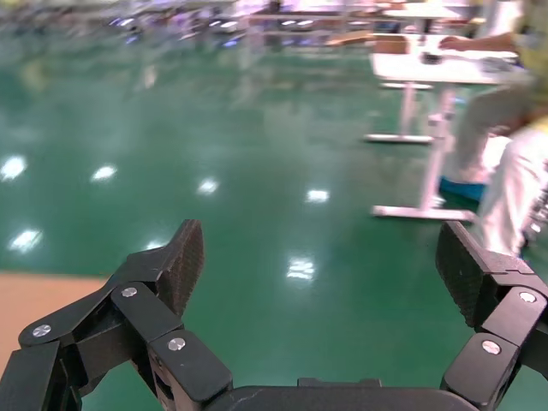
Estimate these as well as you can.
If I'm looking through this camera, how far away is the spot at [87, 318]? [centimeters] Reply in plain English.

Estimated at 9.4 centimeters.

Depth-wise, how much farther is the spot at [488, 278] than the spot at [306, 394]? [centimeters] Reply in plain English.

4.2 centimeters, approximately.

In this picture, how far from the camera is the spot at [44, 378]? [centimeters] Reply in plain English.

Roughly 7.5 centimeters.

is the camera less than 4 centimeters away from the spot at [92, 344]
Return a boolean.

False

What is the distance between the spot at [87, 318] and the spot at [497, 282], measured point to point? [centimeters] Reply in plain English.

11.1 centimeters

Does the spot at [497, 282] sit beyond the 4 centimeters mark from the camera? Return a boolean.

True

